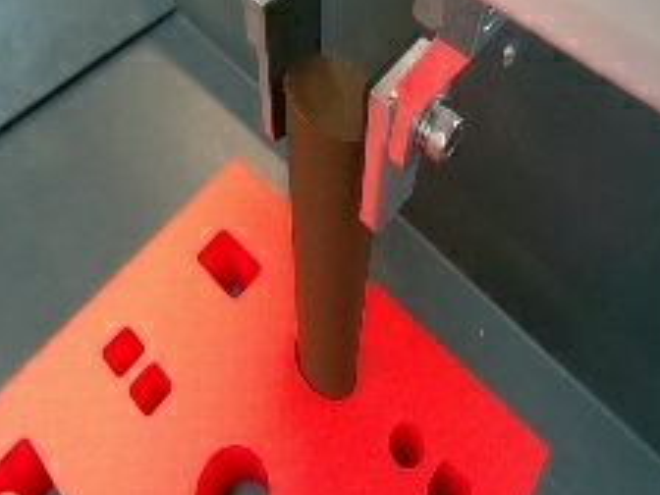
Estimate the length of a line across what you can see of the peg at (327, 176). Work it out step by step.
Real size ~ 13.5 cm
Edges: (325, 57), (331, 395)
Size in the image = sqrt((331 - 325)**2 + (395 - 57)**2) = 338 px
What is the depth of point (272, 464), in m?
0.23
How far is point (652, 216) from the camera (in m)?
0.24
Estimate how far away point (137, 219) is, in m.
0.35
